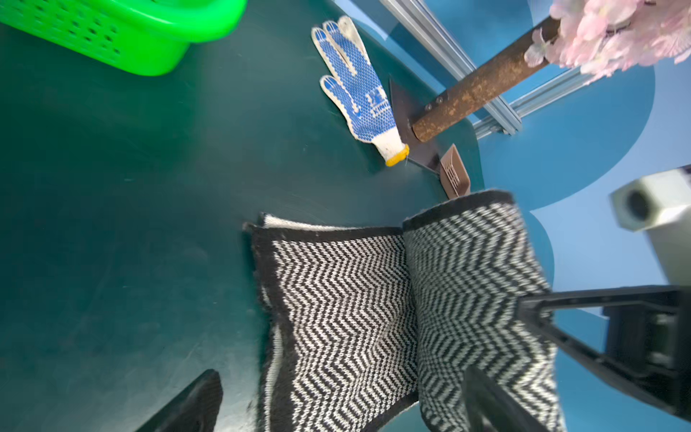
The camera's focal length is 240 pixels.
tool tip to the glove, in tool frame right: 1.8 centimeters, then up: 10.1 centimeters, then forward: 33.2 centimeters
Side offset from my fingertips to the basket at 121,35? left: 14.0 centimeters
How far are the tips of the gripper jaws from the cloth at 392,305? 22.5 centimeters
How much does the wrist need to advance for the fingertips to be even with the basket? 12.7 centimeters
